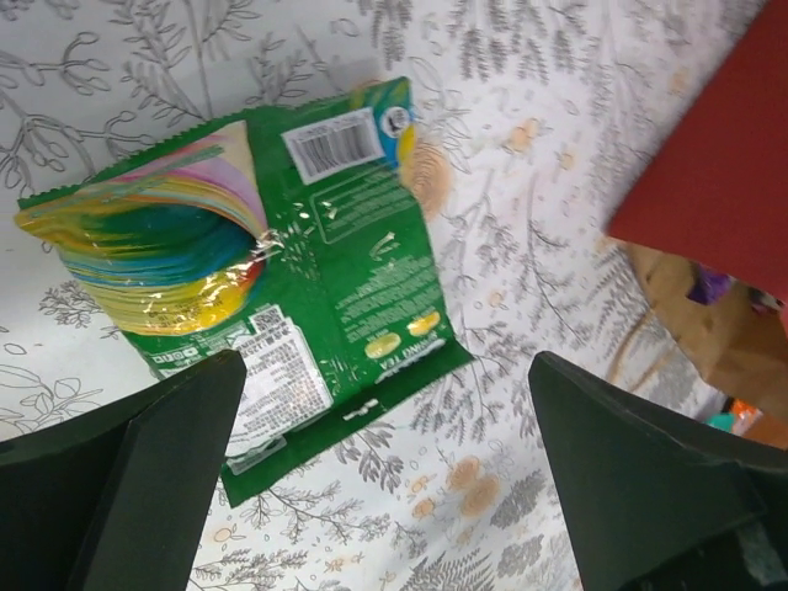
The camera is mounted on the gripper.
measured fingertip distance to the purple packet at pixel (x=712, y=283): 36.0 centimeters.
the floral cloth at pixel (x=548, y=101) sideways distance from gripper: Right by 8.4 centimeters.
end effector to the green packet at pixel (x=264, y=234) axial: 4.2 centimeters.
TCP to the barcode at pixel (x=329, y=147) along tool axis: 7.4 centimeters.
